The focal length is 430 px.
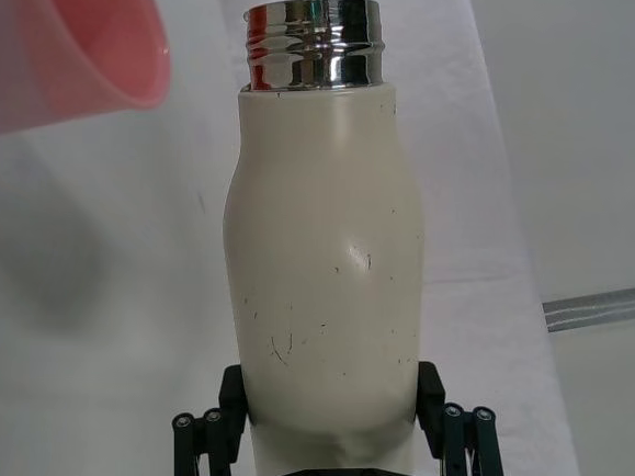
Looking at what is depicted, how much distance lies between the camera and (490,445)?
13.5 cm

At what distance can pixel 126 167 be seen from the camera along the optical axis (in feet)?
0.83

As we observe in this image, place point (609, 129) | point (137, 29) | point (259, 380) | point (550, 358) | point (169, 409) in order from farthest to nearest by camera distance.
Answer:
point (609, 129) → point (550, 358) → point (169, 409) → point (137, 29) → point (259, 380)

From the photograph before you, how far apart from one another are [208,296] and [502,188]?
38.9cm

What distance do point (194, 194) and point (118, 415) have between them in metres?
0.17

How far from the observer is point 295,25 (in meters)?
0.11

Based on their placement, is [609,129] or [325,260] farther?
[609,129]

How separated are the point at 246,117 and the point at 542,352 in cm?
51.9

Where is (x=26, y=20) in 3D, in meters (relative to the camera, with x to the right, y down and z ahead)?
(-0.077, -0.058, 0.114)

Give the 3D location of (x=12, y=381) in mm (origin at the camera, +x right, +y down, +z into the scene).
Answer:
(-115, 54, 162)

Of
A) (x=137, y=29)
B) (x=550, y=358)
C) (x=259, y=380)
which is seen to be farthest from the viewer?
(x=550, y=358)

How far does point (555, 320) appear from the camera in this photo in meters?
0.69

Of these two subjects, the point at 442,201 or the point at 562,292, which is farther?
the point at 562,292

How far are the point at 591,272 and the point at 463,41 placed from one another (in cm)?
40.9

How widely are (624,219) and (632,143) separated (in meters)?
0.12

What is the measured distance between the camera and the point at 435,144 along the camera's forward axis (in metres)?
0.55

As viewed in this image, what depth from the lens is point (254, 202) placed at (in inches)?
4.77

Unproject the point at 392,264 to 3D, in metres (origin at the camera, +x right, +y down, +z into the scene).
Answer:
(0.021, 0.008, 0.124)

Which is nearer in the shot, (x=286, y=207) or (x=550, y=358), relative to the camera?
(x=286, y=207)

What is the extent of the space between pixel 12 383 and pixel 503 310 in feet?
1.64

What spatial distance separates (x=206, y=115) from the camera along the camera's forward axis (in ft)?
1.28

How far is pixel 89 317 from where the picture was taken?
20.2 centimetres

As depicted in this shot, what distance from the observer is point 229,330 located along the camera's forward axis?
339 mm
